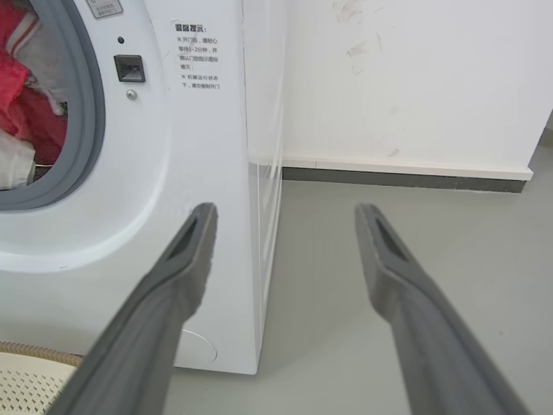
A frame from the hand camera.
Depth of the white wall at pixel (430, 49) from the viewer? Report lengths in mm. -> 780 mm
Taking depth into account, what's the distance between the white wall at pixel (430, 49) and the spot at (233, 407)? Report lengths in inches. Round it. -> 33 in
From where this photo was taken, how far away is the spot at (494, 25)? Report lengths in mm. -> 734 mm
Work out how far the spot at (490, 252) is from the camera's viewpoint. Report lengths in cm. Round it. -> 78 cm
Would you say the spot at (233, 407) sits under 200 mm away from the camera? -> nope
